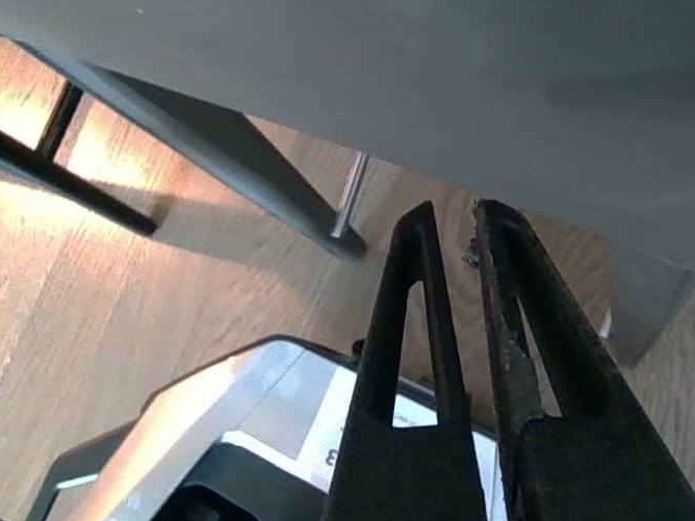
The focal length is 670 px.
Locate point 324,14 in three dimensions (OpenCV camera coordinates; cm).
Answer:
(-0.5, -6.0, 16.3)

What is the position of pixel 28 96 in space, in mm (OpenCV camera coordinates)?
(-502, -262, 1115)

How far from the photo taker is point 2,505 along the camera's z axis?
3.373 feet

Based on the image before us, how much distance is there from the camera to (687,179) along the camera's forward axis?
0.165 metres

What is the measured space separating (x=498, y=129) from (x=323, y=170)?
744 millimetres

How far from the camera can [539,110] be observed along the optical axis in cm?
16.2

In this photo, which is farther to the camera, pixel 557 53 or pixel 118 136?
pixel 118 136

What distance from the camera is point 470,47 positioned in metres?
0.147

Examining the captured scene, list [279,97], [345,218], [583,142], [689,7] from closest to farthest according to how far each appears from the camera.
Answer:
[689,7] → [583,142] → [279,97] → [345,218]

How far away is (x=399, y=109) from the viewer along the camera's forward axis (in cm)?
20.3

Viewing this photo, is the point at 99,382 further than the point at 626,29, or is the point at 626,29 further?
the point at 99,382

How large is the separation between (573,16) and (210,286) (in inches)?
34.16

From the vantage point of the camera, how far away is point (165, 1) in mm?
202

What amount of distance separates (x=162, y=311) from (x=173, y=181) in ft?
0.622

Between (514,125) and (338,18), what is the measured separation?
2.12 inches

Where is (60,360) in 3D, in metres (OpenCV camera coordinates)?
(-0.416, 0.146, 1.037)

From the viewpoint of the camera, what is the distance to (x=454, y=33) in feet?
0.475

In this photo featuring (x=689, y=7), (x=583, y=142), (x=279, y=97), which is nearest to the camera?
(x=689, y=7)

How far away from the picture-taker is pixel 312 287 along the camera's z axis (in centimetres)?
88.9

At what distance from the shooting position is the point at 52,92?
3.602ft

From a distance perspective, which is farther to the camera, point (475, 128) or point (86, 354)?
point (86, 354)

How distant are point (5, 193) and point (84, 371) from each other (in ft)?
1.131

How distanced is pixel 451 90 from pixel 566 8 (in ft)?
0.187
